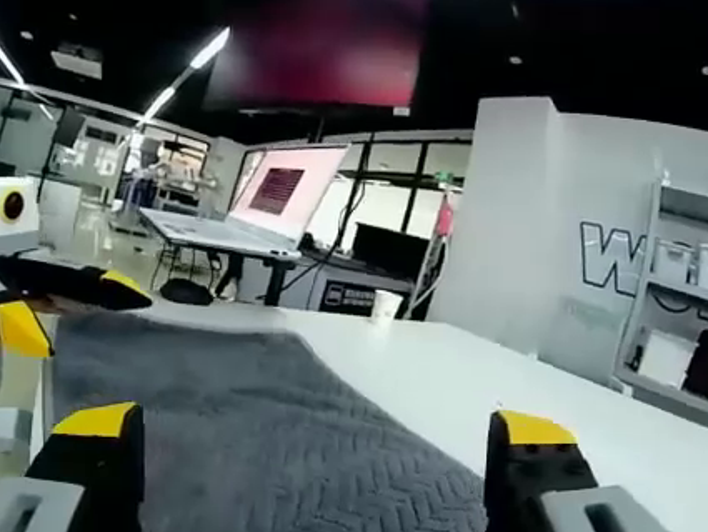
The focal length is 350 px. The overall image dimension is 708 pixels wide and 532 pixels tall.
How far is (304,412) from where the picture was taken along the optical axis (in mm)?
331

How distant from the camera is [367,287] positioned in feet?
8.78

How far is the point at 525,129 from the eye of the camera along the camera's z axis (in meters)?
2.56

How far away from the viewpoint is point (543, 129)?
2.44m

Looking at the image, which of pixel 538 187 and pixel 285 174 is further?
pixel 538 187

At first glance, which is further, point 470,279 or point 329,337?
point 470,279

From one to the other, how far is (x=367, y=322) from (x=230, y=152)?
5.47 m

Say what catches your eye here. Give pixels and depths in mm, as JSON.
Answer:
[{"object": "towel", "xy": [287, 471], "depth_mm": 230}]

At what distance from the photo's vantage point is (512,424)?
0.09 metres

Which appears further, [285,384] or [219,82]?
[219,82]

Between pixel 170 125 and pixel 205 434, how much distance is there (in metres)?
7.02

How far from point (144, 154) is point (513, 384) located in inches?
275.48

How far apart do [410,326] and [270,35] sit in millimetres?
884

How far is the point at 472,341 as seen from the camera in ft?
3.44

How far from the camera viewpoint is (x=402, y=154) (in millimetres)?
4390

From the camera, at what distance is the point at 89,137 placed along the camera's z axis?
15.763ft

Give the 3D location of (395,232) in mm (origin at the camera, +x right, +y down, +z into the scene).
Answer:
(468, -367, 3896)

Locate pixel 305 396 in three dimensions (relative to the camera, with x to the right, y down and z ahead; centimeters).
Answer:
(-5.0, 14.4, 36.7)
